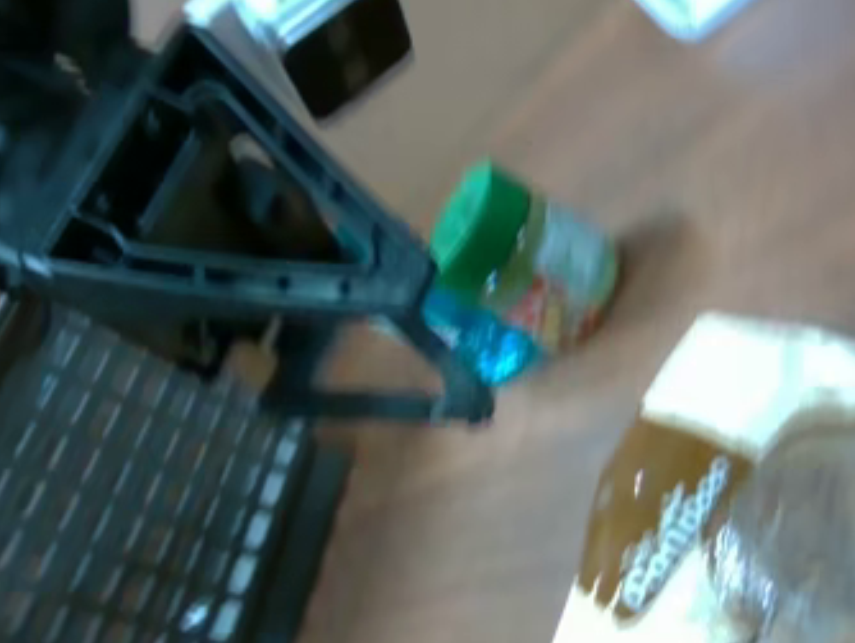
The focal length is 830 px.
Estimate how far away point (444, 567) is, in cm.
45.6
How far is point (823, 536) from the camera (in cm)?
22.1
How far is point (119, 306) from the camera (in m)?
0.190
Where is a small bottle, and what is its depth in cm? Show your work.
Location: (523, 257)
Endpoints: (491, 312), (558, 205)
Span in pixels = √((558 − 491)² + (312 − 205)²) = 126 px
True span ≈ 6.1 cm
Depth = focal length × true span ÷ span in pixels = 830 × 6.1 ÷ 126 = 40.2 cm
